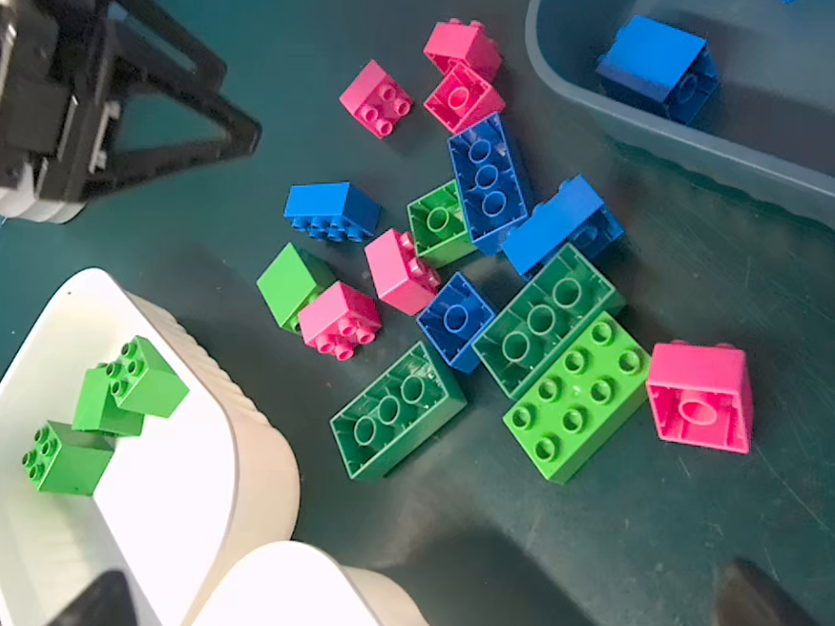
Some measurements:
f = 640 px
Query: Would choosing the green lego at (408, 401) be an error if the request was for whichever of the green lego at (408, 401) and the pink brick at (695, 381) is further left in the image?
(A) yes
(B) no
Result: B
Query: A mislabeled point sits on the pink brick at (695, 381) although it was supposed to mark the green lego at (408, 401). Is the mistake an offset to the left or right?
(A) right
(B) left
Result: A
